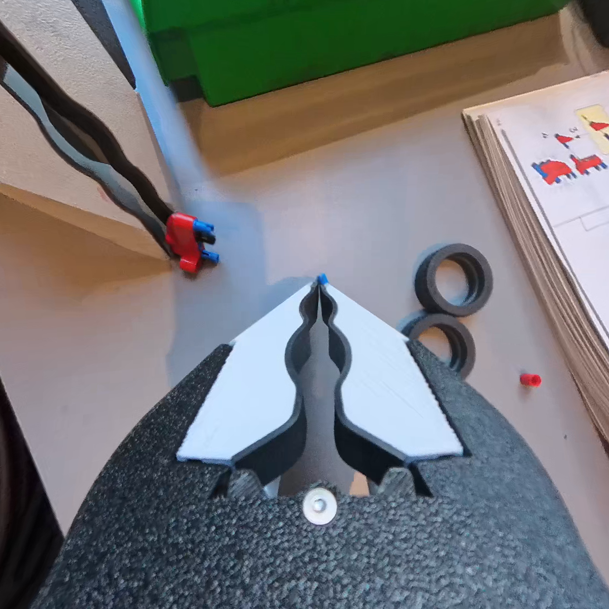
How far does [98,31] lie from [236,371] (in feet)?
0.441

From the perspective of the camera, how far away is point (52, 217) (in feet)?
0.536

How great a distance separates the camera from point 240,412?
0.073m

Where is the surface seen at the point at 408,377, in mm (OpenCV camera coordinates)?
(30, 21, 81)

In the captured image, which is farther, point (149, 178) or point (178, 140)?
point (178, 140)

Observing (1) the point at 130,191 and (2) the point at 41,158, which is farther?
(1) the point at 130,191

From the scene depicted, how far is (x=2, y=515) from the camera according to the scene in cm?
19.7

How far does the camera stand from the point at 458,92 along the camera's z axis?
0.646ft

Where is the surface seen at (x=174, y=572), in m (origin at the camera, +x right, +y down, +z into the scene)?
(-0.019, 0.040, 0.043)

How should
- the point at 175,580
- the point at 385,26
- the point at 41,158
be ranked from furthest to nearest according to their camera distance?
the point at 385,26 > the point at 41,158 > the point at 175,580

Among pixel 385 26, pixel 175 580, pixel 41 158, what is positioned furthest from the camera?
pixel 385 26

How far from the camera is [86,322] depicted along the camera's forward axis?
0.515ft

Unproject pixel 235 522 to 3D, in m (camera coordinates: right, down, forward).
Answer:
(-0.011, 0.037, 0.049)

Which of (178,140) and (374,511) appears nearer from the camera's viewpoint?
(374,511)

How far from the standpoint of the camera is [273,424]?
0.227 ft

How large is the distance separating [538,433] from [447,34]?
0.257 m

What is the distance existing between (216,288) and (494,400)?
17.6cm

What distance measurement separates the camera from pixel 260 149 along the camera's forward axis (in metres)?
0.179

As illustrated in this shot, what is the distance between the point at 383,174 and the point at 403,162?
0.053 ft

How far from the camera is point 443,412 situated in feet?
0.231

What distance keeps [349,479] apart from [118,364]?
0.442 ft

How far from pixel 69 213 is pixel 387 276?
0.494 ft

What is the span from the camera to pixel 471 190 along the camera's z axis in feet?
0.617
